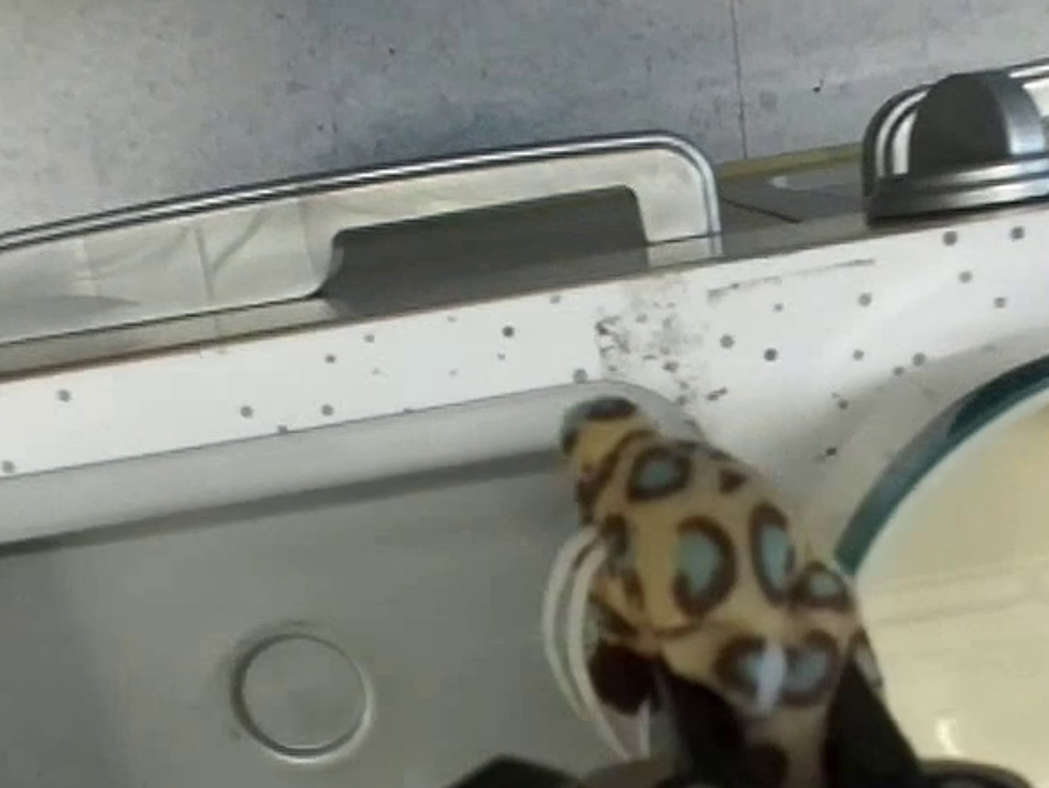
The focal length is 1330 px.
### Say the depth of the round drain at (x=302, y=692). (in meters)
approximately 0.406m

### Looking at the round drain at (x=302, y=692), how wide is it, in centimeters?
approximately 4.2cm

